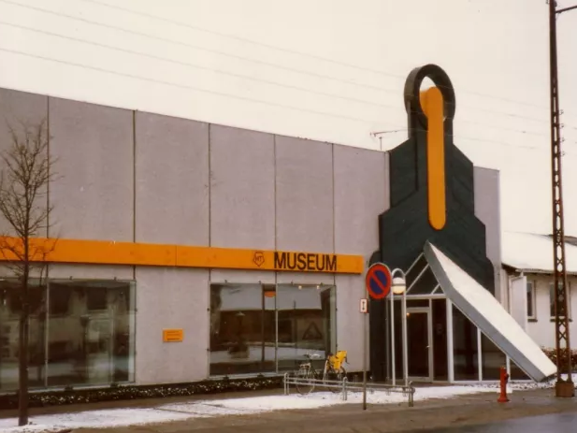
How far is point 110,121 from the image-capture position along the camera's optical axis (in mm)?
23159

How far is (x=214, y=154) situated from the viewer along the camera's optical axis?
25012 millimetres

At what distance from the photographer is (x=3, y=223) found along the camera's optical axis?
2102 cm

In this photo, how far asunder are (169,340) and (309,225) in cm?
573

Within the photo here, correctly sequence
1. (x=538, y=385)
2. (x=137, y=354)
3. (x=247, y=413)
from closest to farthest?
(x=247, y=413) → (x=137, y=354) → (x=538, y=385)

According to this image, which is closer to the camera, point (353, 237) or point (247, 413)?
point (247, 413)

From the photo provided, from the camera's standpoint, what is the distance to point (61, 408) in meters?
21.1

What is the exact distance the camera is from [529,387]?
86.9 ft

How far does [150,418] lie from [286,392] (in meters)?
6.37

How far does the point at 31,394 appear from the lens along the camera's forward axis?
835 inches

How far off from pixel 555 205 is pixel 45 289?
13.3m

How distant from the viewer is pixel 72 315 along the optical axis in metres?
22.1

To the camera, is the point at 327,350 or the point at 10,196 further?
the point at 327,350

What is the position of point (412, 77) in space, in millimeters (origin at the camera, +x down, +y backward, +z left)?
(-4524, -29482, -4041)

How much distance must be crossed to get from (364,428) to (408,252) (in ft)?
39.9

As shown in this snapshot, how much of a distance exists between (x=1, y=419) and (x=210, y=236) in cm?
778

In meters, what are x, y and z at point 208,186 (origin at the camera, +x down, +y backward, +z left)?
(-0.81, -24.80, 2.18)

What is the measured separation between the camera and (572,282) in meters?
37.0

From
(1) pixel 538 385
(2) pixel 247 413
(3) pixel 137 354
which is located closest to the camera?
(2) pixel 247 413

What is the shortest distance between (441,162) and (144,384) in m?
12.8

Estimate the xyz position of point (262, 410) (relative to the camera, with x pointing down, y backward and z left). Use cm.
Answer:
(431, -2023, 58)

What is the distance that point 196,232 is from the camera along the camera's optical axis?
2437 centimetres
